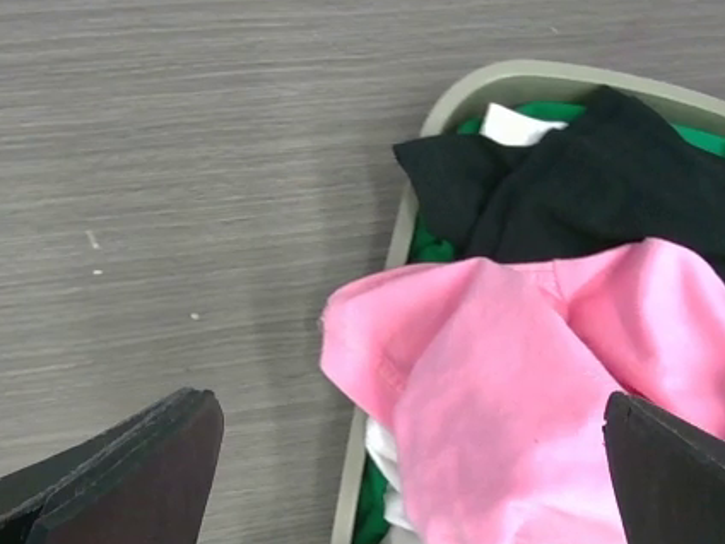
Operator: please estimate depth for the surface at (301, 5)
[cm] A rough figure will do. Reply in plain English.
Robot: I'd say 40 cm.
Operator: How long would a straight line from the pink t-shirt near (561, 419) to the grey-rimmed basket near (561, 74) be? [cm] A rough figure will do. Reply in plain English.
Robot: Estimated: 19 cm.
Operator: Can you tell how far the pink t-shirt near (561, 419) is from the camera? [cm] A rough figure will do. Reply in plain English.
Robot: Maybe 22 cm.
Operator: Can you tell how far the surface at (428, 55) is from the camera? [cm] A rough figure will do. Reply in plain English.
Robot: The surface at (428, 55) sits about 40 cm away.
Operator: 20 cm: is the grey-rimmed basket near (561, 74) farther than that from the camera? Return a boolean.
Robot: true
Operator: Please report the distance between the lens and the surface at (570, 141). [cm] A rough figure will do. Reply in plain English.
Robot: 31 cm, roughly.
Operator: Q: distance between the surface at (103, 228) and the surface at (616, 165)? [cm] A rough figure will do. Reply in plain English.
Robot: I get 27 cm.
Operator: Which sits closer to the camera, the surface at (457, 449) or the surface at (103, 228), in this frame? Reply in plain English.
Robot: Should be the surface at (457, 449).
